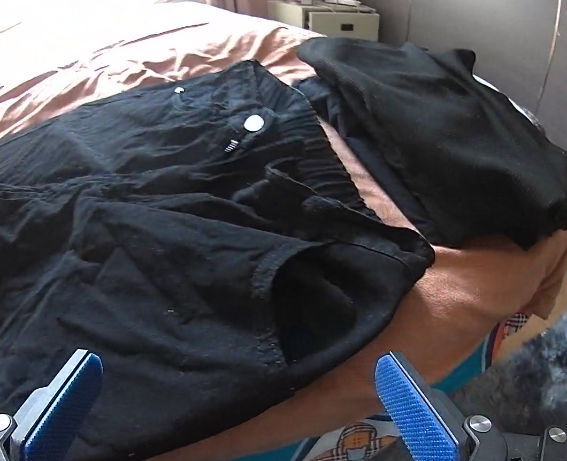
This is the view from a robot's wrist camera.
The camera sees the surface at (508, 139) at a depth of 0.30 metres.
As the crow flies, the surface at (162, 363) to the surface at (527, 277) is 0.34 metres.
Looking through the camera, the surface at (262, 130) is about 0.34 metres away.
The segment joining the surface at (78, 256) and the surface at (508, 139) has a length of 0.42 metres.
The distance from the surface at (427, 290) to the surface at (262, 130) is 0.22 metres.
Between the surface at (162, 363) and the surface at (427, 290), the one that lies farther from the camera is the surface at (427, 290).
Measured from the camera, the surface at (527, 277) is 0.29 metres away.
